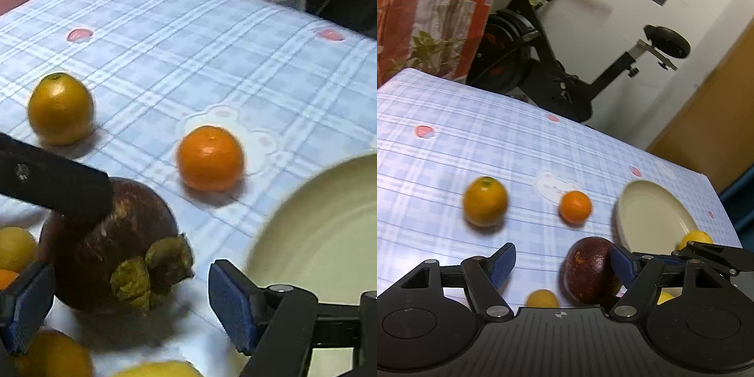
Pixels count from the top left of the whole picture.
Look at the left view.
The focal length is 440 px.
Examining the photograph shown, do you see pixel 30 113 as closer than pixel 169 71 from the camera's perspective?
Yes

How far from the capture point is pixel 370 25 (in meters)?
1.025

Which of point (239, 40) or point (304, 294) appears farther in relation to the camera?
point (239, 40)

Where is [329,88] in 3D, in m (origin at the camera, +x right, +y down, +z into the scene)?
(0.103, -0.070, 0.300)

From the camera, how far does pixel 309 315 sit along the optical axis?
0.088 meters

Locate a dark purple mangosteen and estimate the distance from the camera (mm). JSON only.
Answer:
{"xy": [112, 249], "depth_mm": 145}

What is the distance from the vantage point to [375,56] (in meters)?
0.330

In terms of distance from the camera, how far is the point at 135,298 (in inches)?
5.87

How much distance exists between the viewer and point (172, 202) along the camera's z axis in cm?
23.7

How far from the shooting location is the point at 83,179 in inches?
5.59

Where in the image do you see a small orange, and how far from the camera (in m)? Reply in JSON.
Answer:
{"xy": [210, 157], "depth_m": 0.223}

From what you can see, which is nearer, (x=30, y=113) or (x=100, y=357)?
(x=100, y=357)

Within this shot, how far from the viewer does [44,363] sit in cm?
14.1

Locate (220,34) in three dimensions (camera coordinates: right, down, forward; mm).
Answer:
(29, -131, 357)

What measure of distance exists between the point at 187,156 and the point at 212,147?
0.045ft

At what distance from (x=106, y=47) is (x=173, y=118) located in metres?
0.111

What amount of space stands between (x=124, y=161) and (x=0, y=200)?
7.9 centimetres

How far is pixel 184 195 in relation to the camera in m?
0.240

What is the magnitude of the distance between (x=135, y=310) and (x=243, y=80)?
0.206 metres
